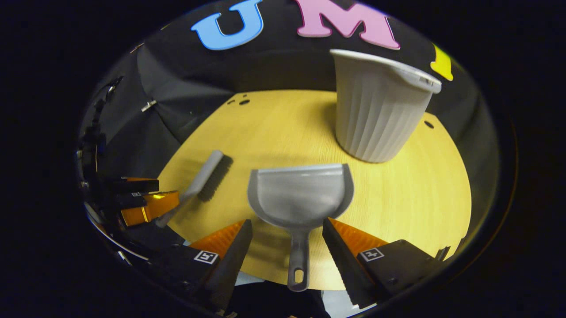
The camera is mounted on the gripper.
**Does the point at x=327, y=73 lie beyond 300 millimeters of the camera?
[1] No [2] Yes**
[2]

**Given the point at x=290, y=141 and the point at x=203, y=140, return the one farther from the camera.
[1] the point at x=290, y=141 [2] the point at x=203, y=140**
[2]

**How far does the camera sit from the point at x=356, y=153?
[1] 504 millimeters [2] 86 millimeters [3] 280 millimeters [4] 155 millimeters**
[3]

**In this picture, how far from the camera is the point at x=371, y=90?
[1] 70 millimeters [2] 33 millimeters [3] 313 millimeters [4] 148 millimeters**
[4]

**How much distance separates the camera from the point at x=212, y=110?
[1] 2608 millimeters [2] 5148 millimeters [3] 669 millimeters [4] 1321 millimeters**
[3]

**Is the point at x=395, y=198 in excess of 100 millimeters from the lens?
[1] No [2] Yes**
[2]

**I'd like to know the distance between the point at x=212, y=110 and the point at x=395, y=198.
[1] 8445 millimeters [2] 3981 millimeters [3] 884 millimeters [4] 1876 millimeters**
[3]

